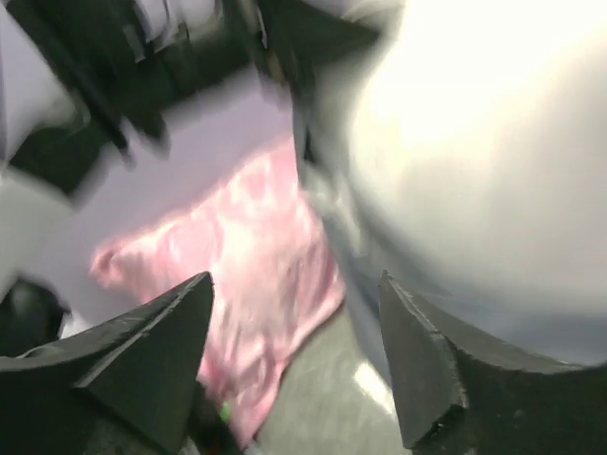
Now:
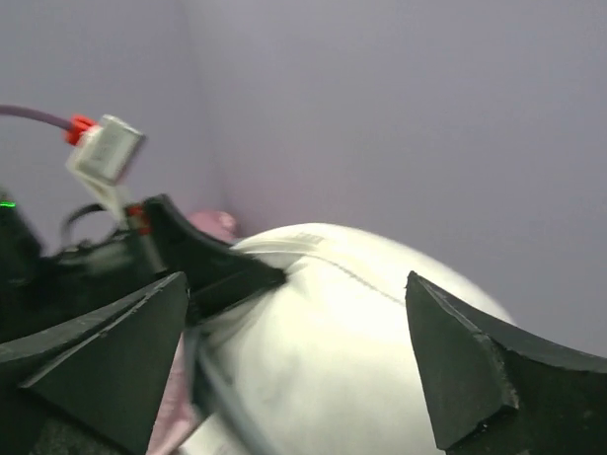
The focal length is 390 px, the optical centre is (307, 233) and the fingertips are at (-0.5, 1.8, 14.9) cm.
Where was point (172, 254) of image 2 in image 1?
[277, 24]
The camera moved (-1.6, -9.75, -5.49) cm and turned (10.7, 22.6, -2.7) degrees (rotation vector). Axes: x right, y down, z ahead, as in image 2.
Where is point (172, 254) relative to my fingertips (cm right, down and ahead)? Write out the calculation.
Same point in image 1: (277, 24)
Lens distortion: small
Without the rotation = (277, 24) rotated by (-10.7, -22.6, 2.7) degrees = (127, 89)
Disparity in y = 89 - 254 = -165 px
Pixels from centre = 89 - 233 = -144 px
Depth = (focal length × move down - pixels from centre × move ahead) / disparity = (390 × (-9.75) - (-144) × (-5.49)) / (-165) = (-3802.5 - 790.56) / (-165) = -4593.06 / (-165) = 27.8 cm
Right of the camera = (x - centre x) × depth / focal length = (172 - 307) × 27.8 / 390 = -9.6 cm
Down from the camera = (y - centre y) × depth / focal length = (254 - 233) × 27.8 / 390 = 1.5 cm
Offset = (right, down, depth) - fingertips = (-9.6, 1.5, 27.8) - (-0.5, 1.8, 14.9) = (-9.1, -0.3, 12.9) cm
Would the fingertips close on that exact spot? no
